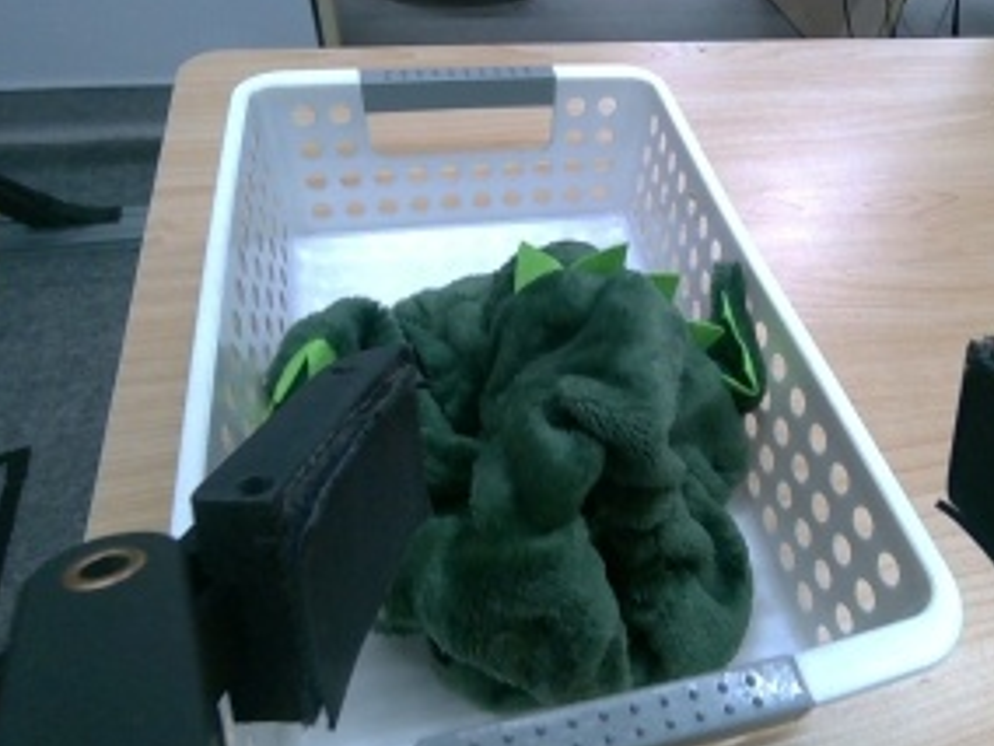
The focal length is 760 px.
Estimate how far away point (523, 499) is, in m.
0.166
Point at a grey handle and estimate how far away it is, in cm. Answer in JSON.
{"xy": [467, 89], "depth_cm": 31.5}
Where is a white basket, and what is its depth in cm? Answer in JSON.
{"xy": [348, 218], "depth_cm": 34.0}
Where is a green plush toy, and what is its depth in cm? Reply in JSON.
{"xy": [575, 583], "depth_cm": 16.3}
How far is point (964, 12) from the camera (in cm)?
181.1
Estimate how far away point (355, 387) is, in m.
0.086
